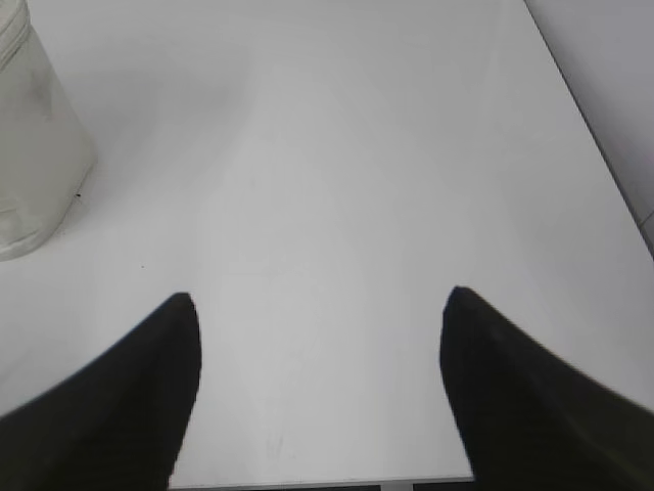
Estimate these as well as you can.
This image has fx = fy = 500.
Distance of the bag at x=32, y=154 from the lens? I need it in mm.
323 mm

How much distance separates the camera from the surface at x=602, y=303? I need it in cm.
35.2 cm

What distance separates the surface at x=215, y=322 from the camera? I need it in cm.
31.8 cm

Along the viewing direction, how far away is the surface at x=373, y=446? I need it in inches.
11.2 in

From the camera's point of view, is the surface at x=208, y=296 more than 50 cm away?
Nope

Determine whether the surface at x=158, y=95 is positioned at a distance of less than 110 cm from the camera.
Yep

